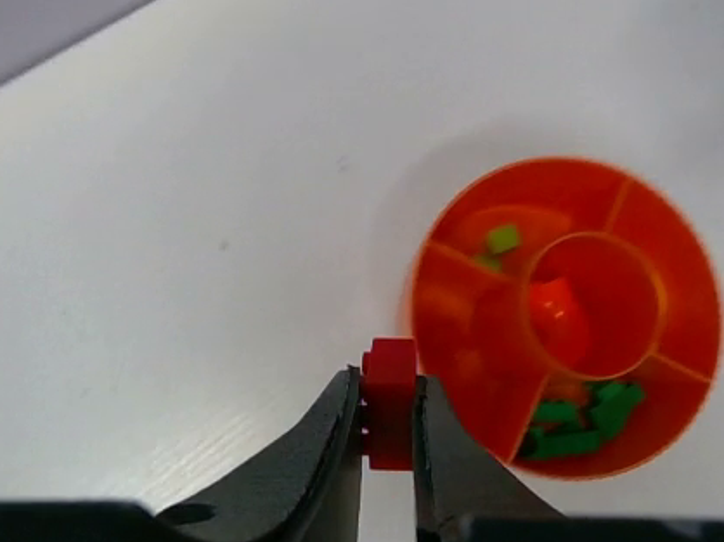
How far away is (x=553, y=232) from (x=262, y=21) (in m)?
0.21

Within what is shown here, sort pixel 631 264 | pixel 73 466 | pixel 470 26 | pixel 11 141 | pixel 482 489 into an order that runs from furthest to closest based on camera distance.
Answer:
1. pixel 470 26
2. pixel 11 141
3. pixel 73 466
4. pixel 631 264
5. pixel 482 489

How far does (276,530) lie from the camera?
0.214ft

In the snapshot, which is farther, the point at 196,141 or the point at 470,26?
the point at 470,26

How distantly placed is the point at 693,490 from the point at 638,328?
0.16m

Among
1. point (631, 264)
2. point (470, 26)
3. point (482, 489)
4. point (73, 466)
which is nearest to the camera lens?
point (482, 489)

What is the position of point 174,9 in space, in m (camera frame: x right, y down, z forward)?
(-0.110, -0.154, 0.418)

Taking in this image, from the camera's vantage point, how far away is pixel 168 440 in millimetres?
368

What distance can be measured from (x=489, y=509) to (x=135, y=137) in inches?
14.56

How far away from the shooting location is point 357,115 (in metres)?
0.41

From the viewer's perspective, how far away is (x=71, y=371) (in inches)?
14.64

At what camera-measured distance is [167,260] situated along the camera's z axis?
38.7 cm

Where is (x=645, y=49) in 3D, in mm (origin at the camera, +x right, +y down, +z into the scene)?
(185, -145, 435)

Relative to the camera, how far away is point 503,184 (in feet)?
1.07

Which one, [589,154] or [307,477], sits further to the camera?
[589,154]

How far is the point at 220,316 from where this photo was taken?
383mm

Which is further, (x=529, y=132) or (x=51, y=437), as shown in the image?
(x=529, y=132)

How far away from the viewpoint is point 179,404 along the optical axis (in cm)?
37.2

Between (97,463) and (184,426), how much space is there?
4.7cm

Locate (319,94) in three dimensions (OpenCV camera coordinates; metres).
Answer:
(-0.025, -0.105, 0.413)

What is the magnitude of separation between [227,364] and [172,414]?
0.129 feet

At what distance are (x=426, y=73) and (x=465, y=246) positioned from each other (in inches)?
4.97

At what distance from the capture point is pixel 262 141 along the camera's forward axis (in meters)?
0.41
